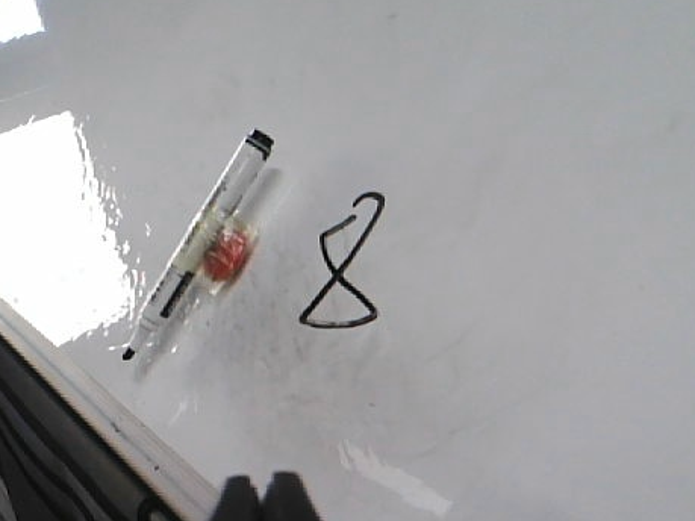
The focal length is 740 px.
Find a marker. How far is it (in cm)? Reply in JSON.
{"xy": [221, 202], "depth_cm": 38.2}
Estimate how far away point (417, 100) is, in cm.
34.5
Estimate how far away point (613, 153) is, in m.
0.27
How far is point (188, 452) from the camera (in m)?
0.36
